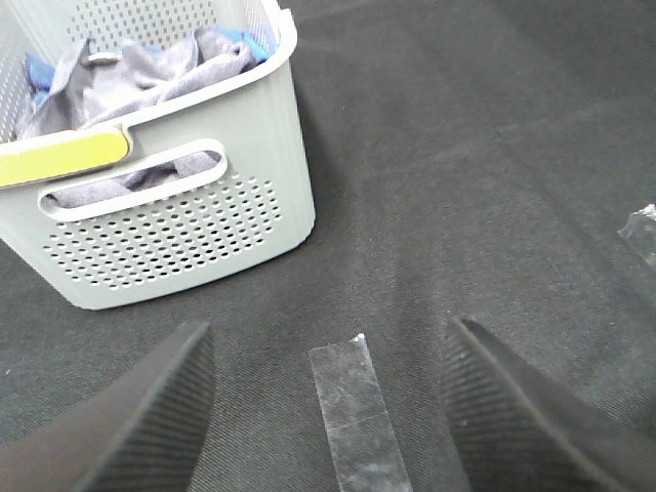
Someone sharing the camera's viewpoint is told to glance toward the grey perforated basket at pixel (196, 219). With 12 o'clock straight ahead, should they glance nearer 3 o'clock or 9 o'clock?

9 o'clock

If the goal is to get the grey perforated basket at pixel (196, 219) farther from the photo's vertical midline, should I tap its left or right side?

right

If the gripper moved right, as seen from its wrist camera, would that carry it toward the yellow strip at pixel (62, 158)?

no

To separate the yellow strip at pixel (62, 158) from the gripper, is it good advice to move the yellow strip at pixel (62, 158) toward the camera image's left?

yes

